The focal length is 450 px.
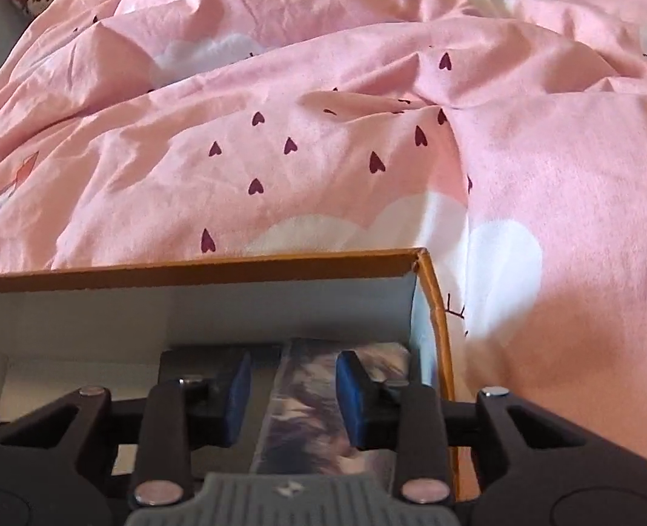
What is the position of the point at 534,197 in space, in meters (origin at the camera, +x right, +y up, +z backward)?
(0.108, 0.034, -0.213)

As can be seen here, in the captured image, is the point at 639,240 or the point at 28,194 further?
the point at 28,194

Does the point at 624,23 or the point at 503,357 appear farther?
the point at 624,23

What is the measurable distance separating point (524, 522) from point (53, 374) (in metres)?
0.27

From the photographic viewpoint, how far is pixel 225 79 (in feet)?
1.29

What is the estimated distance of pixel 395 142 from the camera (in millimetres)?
289

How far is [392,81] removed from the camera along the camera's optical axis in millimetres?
343

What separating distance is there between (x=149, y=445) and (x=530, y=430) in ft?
0.23

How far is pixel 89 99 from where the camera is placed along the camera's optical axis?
0.42m

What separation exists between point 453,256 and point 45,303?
22.6 centimetres

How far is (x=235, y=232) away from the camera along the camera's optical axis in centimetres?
27.3

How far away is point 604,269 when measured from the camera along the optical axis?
0.580 ft

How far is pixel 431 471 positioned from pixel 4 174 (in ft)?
1.66

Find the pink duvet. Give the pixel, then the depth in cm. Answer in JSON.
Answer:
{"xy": [423, 118], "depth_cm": 29.9}

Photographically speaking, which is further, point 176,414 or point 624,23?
point 624,23

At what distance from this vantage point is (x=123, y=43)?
431 mm

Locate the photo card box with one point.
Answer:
(308, 421)

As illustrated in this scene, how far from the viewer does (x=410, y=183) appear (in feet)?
0.92

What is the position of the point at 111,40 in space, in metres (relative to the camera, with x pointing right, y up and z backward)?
(-0.240, 0.256, -0.431)
